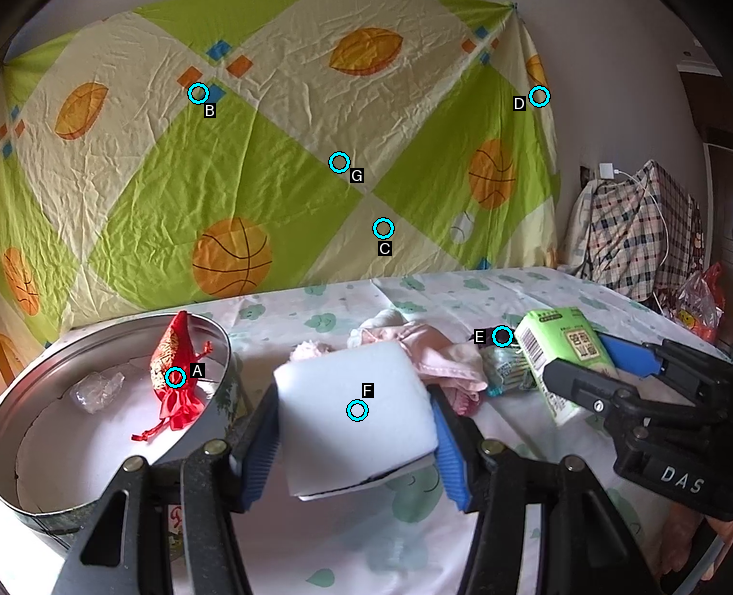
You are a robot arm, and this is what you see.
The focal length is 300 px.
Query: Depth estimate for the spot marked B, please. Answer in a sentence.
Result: The spot marked B sits 0.341 m from the camera.
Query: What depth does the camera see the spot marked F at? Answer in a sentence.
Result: Looking through the camera, the spot marked F is about 0.098 m away.
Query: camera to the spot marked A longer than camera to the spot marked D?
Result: No.
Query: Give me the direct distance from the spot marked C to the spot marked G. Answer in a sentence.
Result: The Euclidean distance from the spot marked C to the spot marked G measures 0.152 m.
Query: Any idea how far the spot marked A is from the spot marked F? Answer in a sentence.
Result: In the real scene, the spot marked A and the spot marked F are separated by 0.187 m, point to point.
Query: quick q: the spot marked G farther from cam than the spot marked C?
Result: No.
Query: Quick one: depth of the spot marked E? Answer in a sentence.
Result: From the lens, the spot marked E is about 0.266 m away.
